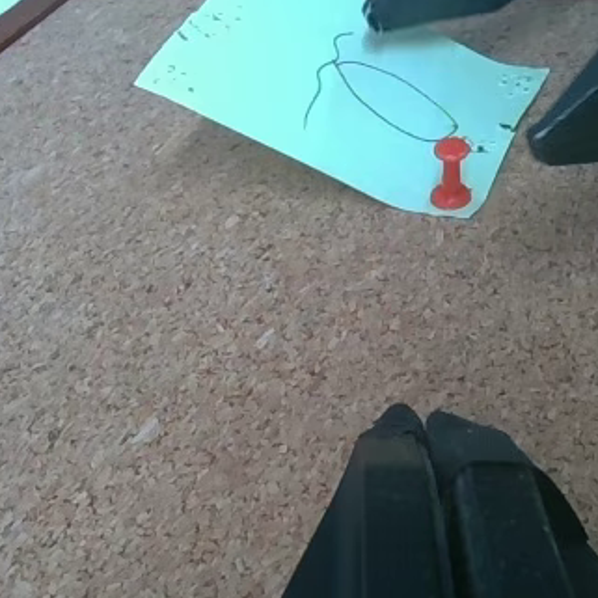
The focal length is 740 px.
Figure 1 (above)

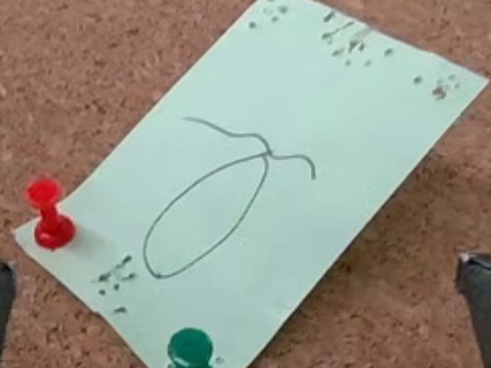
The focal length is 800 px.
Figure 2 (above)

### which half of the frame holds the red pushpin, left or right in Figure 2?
Left.

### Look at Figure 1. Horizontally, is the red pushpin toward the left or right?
Right.

